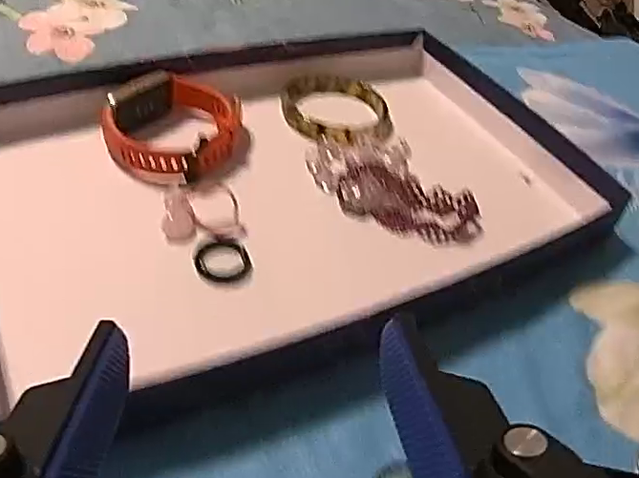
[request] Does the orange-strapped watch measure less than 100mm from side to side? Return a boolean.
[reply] True
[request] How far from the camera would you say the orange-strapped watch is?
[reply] 297mm.
